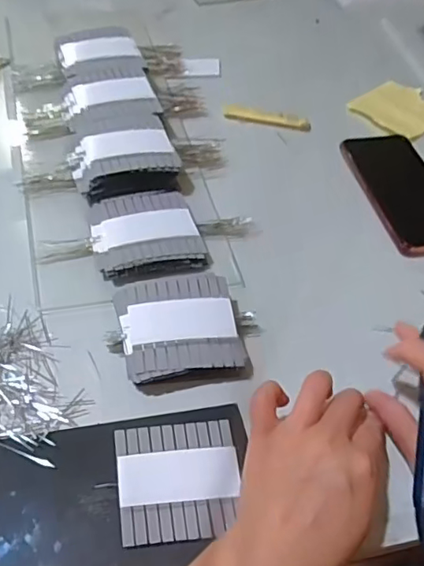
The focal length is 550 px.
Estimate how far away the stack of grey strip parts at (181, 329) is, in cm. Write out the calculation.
Opposite edges: (121, 335), (238, 315)
Physical size ~ 9.0 cm
Size in pixels = sqrt((238 - 121)**2 + (335 - 315)**2) = 119 px
Depth = focal length * physical size / size in pixels = 550 * 9.0 / 119 = 41.6 cm
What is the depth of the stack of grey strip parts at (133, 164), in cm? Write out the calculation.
Opposite edges: (73, 161), (181, 161)
Physical size ~ 10.2 cm
Size in pixels = 181 - 73 = 108 px
Depth = focal length * physical size / size in pixels = 550 * 10.2 / 108 = 51.9 cm
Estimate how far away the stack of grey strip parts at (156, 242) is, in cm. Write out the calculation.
Opposite edges: (91, 245), (199, 229)
Physical size ~ 9.4 cm
Size in pixels = sqrt((199 - 91)**2 + (245 - 229)**2) = 109 px
Depth = focal length * physical size / size in pixels = 550 * 9.4 / 109 = 47.4 cm
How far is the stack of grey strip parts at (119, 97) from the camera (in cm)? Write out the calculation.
Opposite edges: (65, 103), (153, 87)
Physical size ~ 9.1 cm
Size in pixels = sqrt((153 - 65)**2 + (103 - 87)**2) = 89 px
Depth = focal length * physical size / size in pixels = 550 * 9.1 / 89 = 56.2 cm
